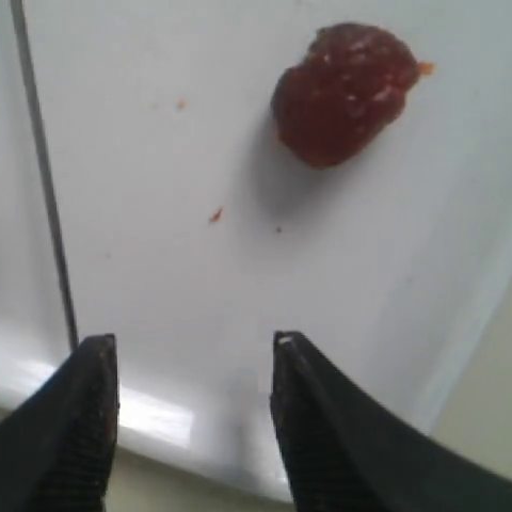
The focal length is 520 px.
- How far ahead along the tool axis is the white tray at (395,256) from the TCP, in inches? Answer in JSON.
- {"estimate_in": 0.7}
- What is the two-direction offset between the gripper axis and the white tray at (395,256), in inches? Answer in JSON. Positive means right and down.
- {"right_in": 1.9, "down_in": -0.8}
